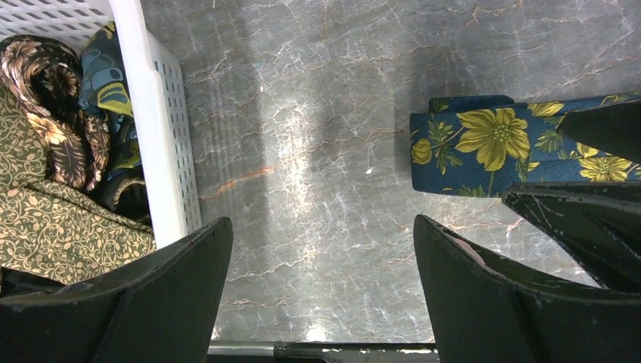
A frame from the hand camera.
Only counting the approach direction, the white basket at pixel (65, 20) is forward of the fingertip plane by 12.4 centimetres.
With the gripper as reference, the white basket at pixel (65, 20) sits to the left.
